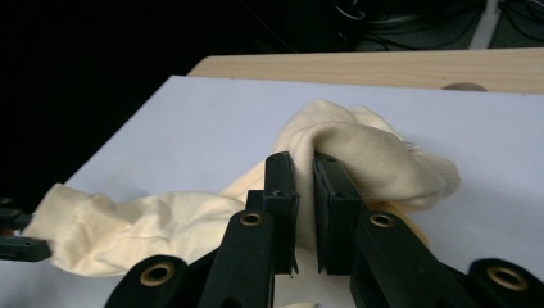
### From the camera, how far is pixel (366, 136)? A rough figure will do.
Around 12 cm

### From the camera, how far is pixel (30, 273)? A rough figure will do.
Around 39 cm

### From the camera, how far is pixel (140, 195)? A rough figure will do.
Around 40 cm

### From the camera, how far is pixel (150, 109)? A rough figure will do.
Around 57 cm

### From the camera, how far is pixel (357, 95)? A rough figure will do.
Around 34 cm

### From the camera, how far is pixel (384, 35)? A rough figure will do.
Around 152 cm

